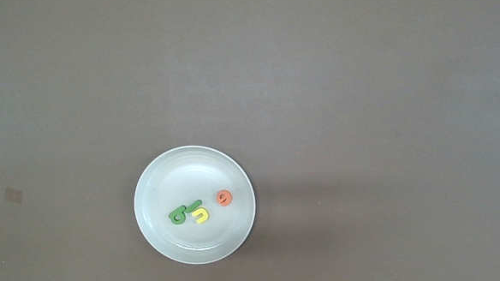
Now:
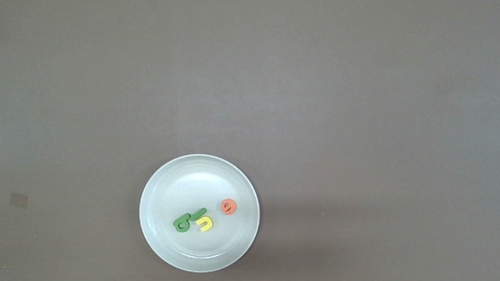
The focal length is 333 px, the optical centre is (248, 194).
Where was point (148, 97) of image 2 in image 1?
[139, 88]
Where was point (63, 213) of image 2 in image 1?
[59, 208]
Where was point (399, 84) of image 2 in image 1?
[396, 68]
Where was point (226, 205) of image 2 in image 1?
[221, 196]
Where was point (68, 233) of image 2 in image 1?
[64, 228]
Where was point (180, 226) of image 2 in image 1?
[175, 218]
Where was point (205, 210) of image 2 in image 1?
[200, 202]
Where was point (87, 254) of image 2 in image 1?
[84, 248]
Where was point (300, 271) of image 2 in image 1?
[297, 260]
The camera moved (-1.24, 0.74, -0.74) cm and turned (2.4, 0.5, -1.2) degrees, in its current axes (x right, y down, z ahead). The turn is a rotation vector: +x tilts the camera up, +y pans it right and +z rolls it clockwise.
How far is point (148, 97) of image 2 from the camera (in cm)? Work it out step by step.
Same point in image 1: (139, 88)
Lens distortion: small
With the camera's turn undone = (139, 88) rotated by (-2.4, -0.5, 1.2) degrees = (139, 101)
Parallax in x = 139 - 148 = -9 px, too small to triangulate
Depth by eye ≈ 54.7 cm
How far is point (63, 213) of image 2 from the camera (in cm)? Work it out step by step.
Same point in image 1: (59, 208)
Lens distortion: small
With the camera's turn undone = (59, 208) rotated by (-2.4, -0.5, 1.2) degrees = (54, 218)
Parallax in x = 54 - 63 = -9 px, too small to triangulate
Depth by eye ≈ 57.5 cm
